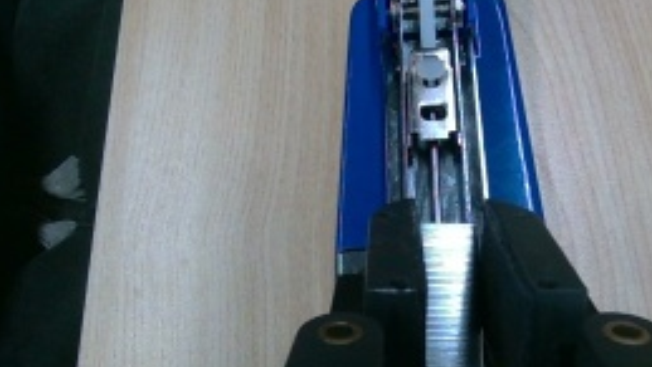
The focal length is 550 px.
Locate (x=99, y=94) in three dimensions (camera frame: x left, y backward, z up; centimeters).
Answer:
(10.7, -28.2, 4.2)

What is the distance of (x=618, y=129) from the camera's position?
151 millimetres

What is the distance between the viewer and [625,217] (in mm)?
142

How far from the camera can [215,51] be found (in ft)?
0.628

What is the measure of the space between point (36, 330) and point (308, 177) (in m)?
0.153

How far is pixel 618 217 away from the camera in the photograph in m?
0.143

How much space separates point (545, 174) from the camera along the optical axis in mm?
152

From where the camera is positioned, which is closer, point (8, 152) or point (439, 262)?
point (439, 262)

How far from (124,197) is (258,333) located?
62 mm

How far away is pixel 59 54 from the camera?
29.5cm

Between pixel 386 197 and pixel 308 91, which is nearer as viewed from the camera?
pixel 386 197

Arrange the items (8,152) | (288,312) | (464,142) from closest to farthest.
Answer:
(464,142)
(288,312)
(8,152)

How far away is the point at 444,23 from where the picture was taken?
14.1 cm

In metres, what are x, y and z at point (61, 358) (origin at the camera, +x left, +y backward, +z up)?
(0.108, -0.240, -0.073)

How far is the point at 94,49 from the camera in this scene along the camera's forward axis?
0.291m

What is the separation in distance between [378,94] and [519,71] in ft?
0.150

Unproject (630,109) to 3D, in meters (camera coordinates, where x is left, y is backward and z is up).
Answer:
(-0.090, -0.152, 0.022)

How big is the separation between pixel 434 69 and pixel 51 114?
0.720 feet

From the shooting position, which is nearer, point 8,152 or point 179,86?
point 179,86

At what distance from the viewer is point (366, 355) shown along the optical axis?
6.5 cm

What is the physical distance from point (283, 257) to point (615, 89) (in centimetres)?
11.1

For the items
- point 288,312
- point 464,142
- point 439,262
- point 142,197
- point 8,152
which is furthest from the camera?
point 8,152

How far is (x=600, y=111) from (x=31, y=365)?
23.9 centimetres
